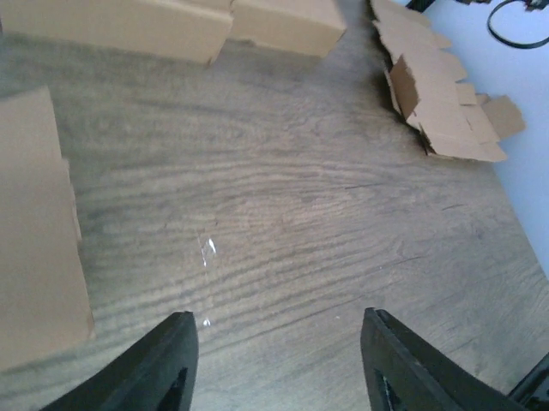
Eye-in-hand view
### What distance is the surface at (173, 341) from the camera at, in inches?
Roughly 2.9 in.

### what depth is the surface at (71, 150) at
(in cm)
Roughly 25.9 cm.

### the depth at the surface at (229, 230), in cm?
Roughly 30.4 cm.

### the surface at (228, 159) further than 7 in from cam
Yes.

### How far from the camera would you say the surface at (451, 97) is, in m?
Roughly 0.655 m.

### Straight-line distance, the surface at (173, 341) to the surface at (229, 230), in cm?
Roughly 23.1 cm.

